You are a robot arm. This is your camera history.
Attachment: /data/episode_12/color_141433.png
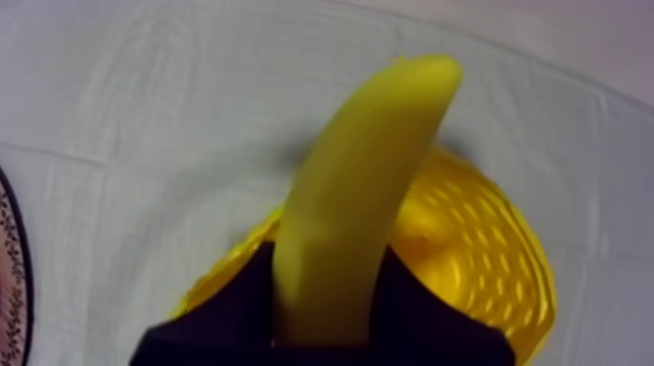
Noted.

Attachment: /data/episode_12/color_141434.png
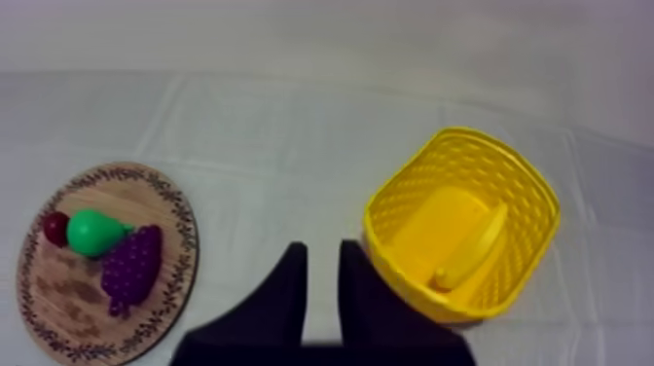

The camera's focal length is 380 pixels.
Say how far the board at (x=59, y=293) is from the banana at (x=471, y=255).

53.3 cm

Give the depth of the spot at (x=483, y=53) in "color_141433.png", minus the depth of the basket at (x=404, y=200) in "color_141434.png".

-11.3 cm

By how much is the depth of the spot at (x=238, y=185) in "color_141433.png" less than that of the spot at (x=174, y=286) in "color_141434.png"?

11.6 cm

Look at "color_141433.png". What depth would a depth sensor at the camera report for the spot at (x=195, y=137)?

29.3 cm

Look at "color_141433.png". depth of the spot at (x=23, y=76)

28.9 cm

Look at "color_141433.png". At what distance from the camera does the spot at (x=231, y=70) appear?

30.3 cm

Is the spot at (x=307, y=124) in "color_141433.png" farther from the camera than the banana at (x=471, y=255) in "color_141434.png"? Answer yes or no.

No

